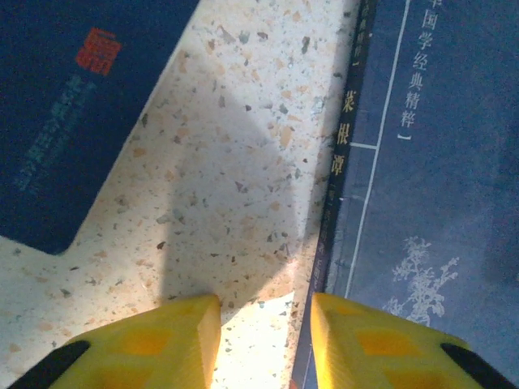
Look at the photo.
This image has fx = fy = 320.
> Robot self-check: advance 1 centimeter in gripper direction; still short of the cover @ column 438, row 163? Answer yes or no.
Yes.
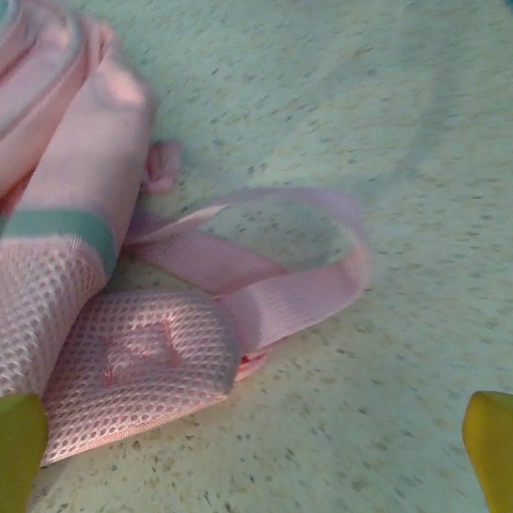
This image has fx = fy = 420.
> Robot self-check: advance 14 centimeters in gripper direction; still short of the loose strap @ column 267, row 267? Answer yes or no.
No.
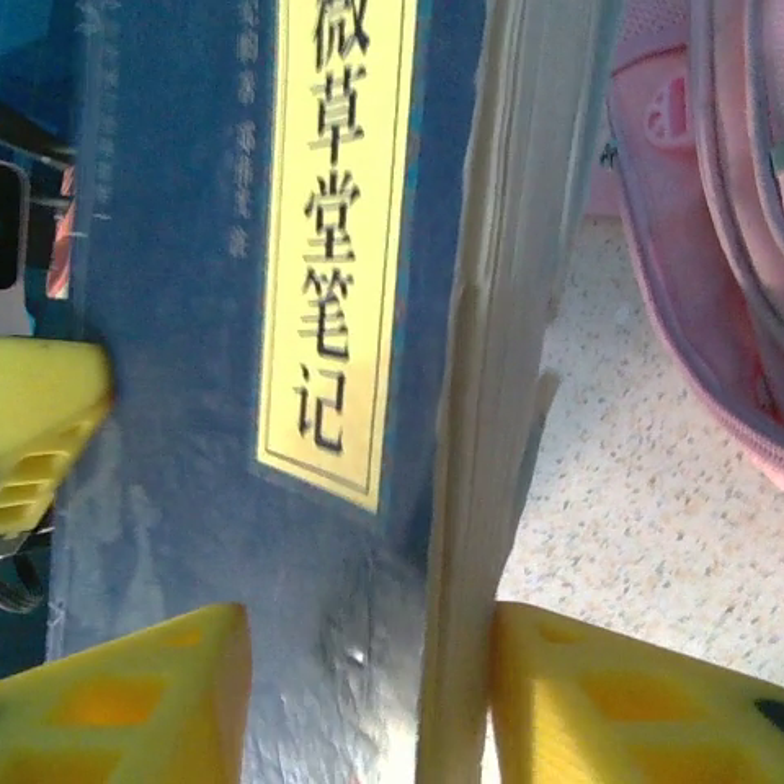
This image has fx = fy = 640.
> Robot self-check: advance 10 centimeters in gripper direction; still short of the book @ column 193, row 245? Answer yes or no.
No.
